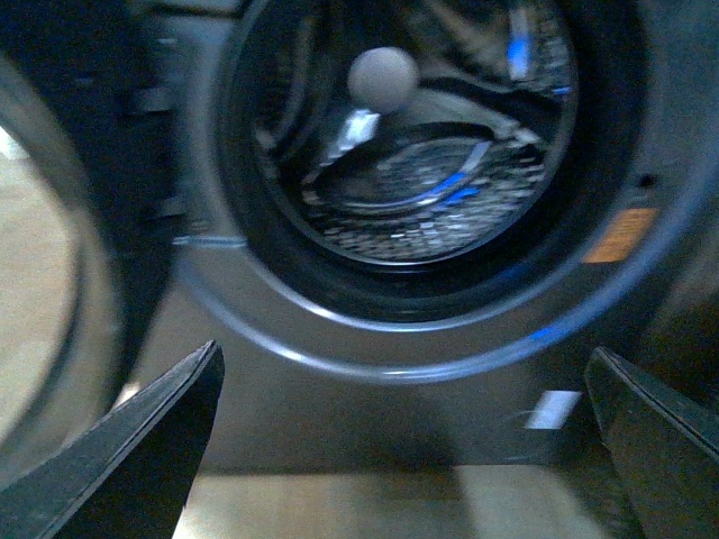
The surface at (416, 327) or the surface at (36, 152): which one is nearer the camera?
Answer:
surface at (36, 152)
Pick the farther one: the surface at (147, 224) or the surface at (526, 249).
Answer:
surface at (526, 249)
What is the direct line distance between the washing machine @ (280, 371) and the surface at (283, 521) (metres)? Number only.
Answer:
0.231
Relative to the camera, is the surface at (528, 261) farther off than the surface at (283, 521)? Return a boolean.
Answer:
false
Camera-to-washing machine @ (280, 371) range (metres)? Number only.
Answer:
0.524
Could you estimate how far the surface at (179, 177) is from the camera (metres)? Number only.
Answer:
0.374
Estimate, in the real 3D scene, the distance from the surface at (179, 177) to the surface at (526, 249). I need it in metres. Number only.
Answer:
0.363
